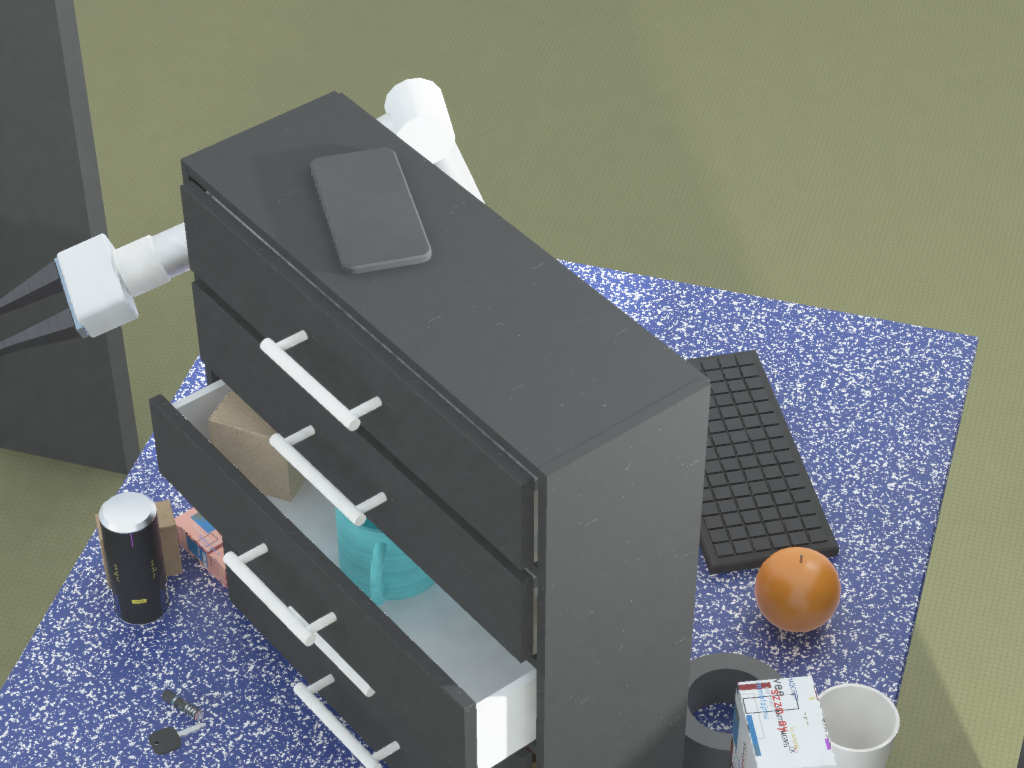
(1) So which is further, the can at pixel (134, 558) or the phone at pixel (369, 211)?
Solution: Of the can at pixel (134, 558) and the phone at pixel (369, 211), the more remote from the camera is the can.
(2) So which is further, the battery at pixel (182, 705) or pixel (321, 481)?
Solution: Of the battery at pixel (182, 705) and pixel (321, 481), the more remote from the camera is the battery at pixel (182, 705).
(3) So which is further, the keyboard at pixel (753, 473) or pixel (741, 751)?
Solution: Of the keyboard at pixel (753, 473) and pixel (741, 751), the more remote from the camera is the keyboard at pixel (753, 473).
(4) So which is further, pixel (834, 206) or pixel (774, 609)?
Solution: Of pixel (834, 206) and pixel (774, 609), the more remote from the camera is pixel (834, 206).
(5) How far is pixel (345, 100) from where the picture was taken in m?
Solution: Pixel (345, 100) has a depth from the camera of 2.01 m.
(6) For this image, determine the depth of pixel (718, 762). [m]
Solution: The depth at pixel (718, 762) is 2.11 m.
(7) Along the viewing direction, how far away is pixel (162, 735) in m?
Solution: From the viewpoint of this photo, pixel (162, 735) is 2.16 m away.
